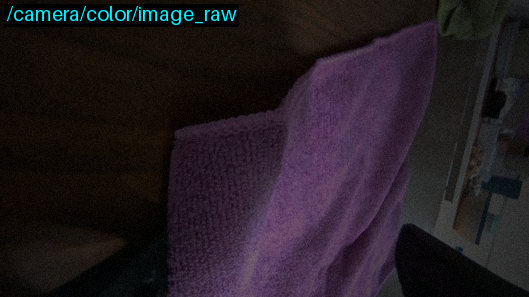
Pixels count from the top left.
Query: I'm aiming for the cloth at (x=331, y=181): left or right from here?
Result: Right.
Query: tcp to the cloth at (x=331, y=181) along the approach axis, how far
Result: 7cm.
